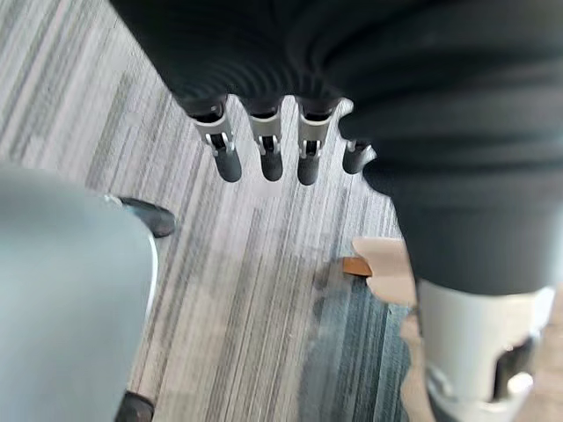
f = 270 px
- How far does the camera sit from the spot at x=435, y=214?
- 6.1 centimetres
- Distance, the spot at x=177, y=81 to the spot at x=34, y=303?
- 14.0 centimetres
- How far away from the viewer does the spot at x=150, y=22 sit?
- 6.7 centimetres
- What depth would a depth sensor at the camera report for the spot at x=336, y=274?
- 69.2 centimetres
